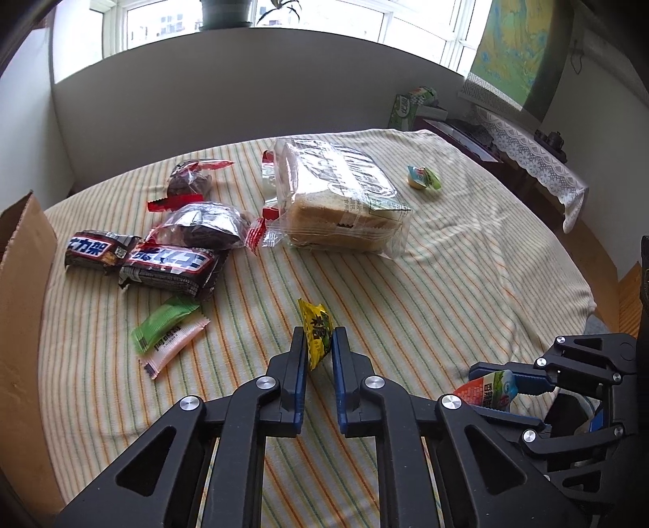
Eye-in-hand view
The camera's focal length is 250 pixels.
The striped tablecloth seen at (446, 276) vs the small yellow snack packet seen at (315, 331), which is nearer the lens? the small yellow snack packet
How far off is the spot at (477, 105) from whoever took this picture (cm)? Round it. 86 cm
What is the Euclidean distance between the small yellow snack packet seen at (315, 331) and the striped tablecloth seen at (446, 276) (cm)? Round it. 13 cm
